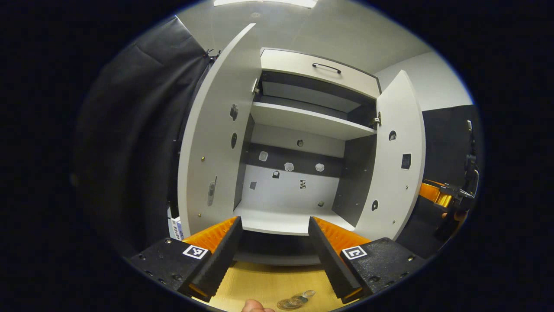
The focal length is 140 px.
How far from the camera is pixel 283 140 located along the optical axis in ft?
2.205

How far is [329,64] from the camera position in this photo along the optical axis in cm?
39.0

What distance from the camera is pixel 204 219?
0.181 m

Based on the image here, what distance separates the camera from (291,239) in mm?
559

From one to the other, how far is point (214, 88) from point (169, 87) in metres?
0.548

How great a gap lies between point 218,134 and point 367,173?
511mm

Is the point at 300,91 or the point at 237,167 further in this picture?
the point at 300,91

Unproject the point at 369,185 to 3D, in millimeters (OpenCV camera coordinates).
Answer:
(339, 112, 409)

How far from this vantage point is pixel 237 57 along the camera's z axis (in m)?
0.178

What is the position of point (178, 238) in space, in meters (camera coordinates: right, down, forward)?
(-0.334, 0.313, 0.308)

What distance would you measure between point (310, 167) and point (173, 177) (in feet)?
2.371

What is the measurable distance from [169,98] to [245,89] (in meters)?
0.467

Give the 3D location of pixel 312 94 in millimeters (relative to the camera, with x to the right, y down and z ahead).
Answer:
(164, -323, 544)

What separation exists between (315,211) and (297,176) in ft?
0.727

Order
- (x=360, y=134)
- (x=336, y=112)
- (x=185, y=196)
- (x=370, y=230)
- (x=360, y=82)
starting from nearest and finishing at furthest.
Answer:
(x=185, y=196) → (x=370, y=230) → (x=360, y=82) → (x=360, y=134) → (x=336, y=112)

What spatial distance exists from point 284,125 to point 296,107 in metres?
0.155

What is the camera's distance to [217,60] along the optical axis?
0.142m

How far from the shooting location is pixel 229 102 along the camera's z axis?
22.1 cm

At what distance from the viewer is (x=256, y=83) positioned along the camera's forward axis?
1.252ft

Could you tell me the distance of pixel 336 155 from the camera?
67.0cm

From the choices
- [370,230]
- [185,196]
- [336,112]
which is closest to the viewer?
[185,196]

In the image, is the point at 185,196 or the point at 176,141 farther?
the point at 176,141
